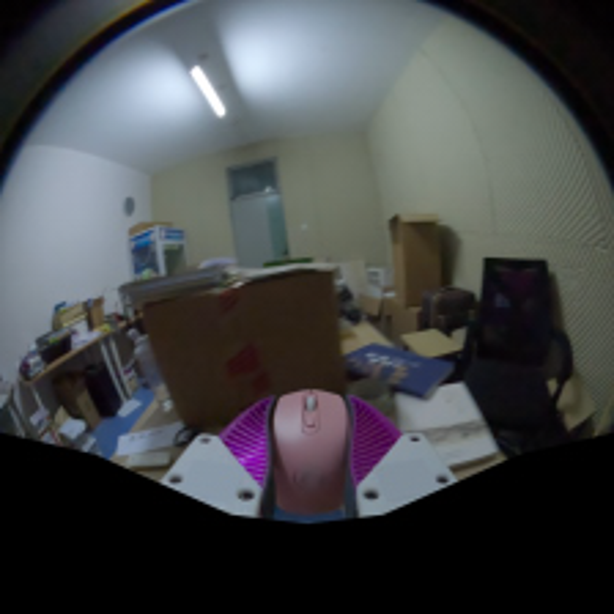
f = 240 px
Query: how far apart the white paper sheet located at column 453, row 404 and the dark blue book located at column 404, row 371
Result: It's about 17.4 cm.
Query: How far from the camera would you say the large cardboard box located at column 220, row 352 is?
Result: I'd estimate 45.3 cm.
